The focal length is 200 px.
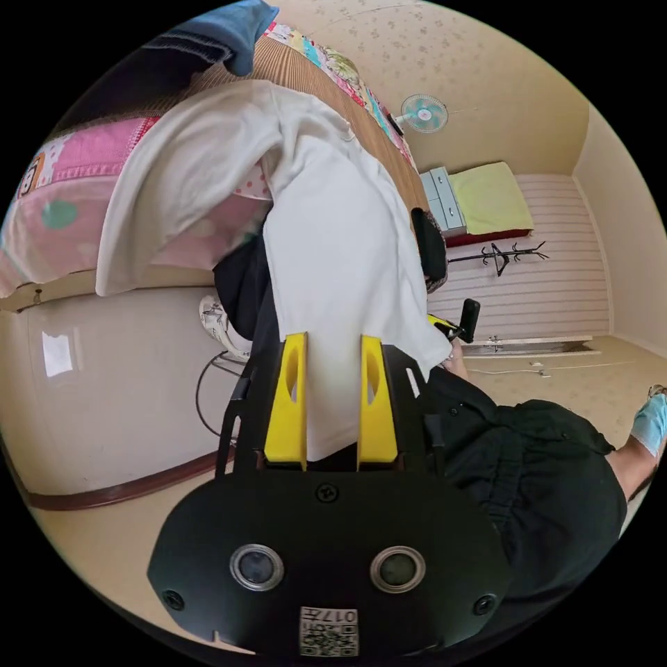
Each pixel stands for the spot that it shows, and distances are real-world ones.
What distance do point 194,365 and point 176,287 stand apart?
1.181ft

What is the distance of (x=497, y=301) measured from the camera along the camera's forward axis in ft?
7.757

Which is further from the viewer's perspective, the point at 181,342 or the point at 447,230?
the point at 447,230

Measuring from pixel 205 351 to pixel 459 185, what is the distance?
3.488 m

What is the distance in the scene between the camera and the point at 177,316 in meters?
0.687

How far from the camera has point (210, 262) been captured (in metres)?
0.427

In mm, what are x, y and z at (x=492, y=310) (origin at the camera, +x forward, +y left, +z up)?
(2433, -2385, 471)

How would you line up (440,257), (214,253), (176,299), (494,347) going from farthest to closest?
(494,347) > (440,257) > (176,299) > (214,253)

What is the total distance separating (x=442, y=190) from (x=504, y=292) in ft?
5.729

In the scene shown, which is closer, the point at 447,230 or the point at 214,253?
the point at 214,253

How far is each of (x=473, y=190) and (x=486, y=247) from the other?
877mm

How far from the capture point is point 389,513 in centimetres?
4.1

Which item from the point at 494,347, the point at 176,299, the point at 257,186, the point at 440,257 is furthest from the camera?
the point at 494,347

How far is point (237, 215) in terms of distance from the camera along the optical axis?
0.970 ft

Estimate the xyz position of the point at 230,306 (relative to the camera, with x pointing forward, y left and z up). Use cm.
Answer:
(47.2, 28.5, 9.1)

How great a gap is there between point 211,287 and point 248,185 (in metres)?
0.706

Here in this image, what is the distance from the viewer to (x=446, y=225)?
217.6cm

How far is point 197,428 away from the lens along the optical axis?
76.4 centimetres

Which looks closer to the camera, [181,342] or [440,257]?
[181,342]

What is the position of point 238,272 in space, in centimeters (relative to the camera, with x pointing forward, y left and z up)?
(42.9, 24.2, 16.7)

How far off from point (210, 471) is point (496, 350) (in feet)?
9.587

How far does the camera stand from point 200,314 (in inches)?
27.35

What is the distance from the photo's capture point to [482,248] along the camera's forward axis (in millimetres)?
2303
